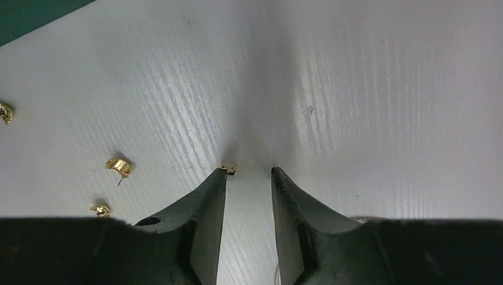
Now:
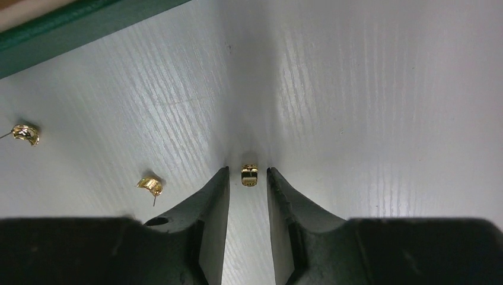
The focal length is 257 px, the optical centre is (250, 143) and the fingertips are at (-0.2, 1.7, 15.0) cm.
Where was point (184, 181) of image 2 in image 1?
[155, 165]
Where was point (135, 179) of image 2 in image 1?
[105, 160]
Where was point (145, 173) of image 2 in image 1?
[115, 154]
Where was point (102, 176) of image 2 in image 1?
[75, 157]
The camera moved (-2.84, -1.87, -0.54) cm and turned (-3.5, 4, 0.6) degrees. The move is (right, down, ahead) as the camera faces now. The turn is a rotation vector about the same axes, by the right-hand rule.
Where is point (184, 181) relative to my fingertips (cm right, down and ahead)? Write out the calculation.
In image 1: (155, 165)
Lens distortion: small
Corrected for the turn = (155, 165) rotated by (3.5, -4, -0.6) degrees = (135, 151)
Shift in x = 135 − 184 = -49 px
Pixels from centre = 135 − 250 = -115 px
Depth = (focal length × move right − pixels from centre × move ahead) / shift = (257 × (-2.84) − (-115) × (-0.54)) / (-49) = (-729.88 − 62.1) / (-49) = -791.98 / (-49) = 16.2 cm
Right of the camera = (x − centre x) × depth / focal length = (184 − 250) × 16.2 / 257 = -4.2 cm
Down from the camera = (y − centre y) × depth / focal length = (181 − 143) × 16.2 / 257 = 2.4 cm
From the fingertips = (right, down, depth) − fingertips = (-4.2, 2.4, 16.2) − (-0.2, 1.7, 15.0) = (-4.0, 0.7, 1.2) cm
Would the fingertips close on that exact spot? maybe
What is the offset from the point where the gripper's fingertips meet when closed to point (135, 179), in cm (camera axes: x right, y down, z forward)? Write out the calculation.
In image 1: (105, 160)
Lens distortion: small
Corrected for the turn = (105, 160) rotated by (3.5, -4, -0.6) degrees = (81, 146)
Shift in x = 81 − 135 = -54 px
Pixels from centre = 81 − 250 = -169 px
Depth = (focal length × move right − pixels from centre × move ahead) / shift = (257 × (-2.84) − (-169) × (-0.54)) / (-54) = (-729.88 − 91.26) / (-54) = -821.14 / (-54) = 15.2 cm
Right of the camera = (x − centre x) × depth / focal length = (135 − 250) × 15.2 / 257 = -6.8 cm
Down from the camera = (y − centre y) × depth / focal length = (179 − 143) × 15.2 / 257 = 2.1 cm
From the fingertips = (right, down, depth) − fingertips = (-6.8, 2.1, 15.2) − (-0.2, 1.7, 15.0) = (-6.6, 0.4, 0.2) cm
Would the fingertips close on that exact spot? no
